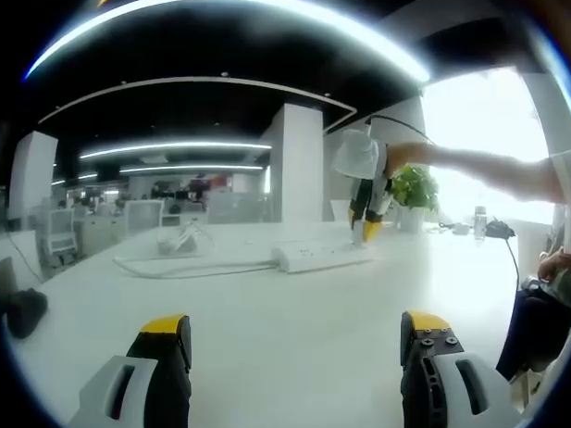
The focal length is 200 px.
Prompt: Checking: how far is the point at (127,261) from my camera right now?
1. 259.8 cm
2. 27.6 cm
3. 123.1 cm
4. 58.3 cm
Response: 2.

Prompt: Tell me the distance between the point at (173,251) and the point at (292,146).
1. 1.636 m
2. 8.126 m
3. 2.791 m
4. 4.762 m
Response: 3.

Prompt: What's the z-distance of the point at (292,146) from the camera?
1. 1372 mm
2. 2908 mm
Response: 2.

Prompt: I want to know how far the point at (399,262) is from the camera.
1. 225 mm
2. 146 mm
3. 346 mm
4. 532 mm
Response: 3.

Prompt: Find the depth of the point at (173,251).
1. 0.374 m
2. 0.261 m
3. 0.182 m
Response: 1.

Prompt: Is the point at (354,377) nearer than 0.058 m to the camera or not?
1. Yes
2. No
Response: 2.

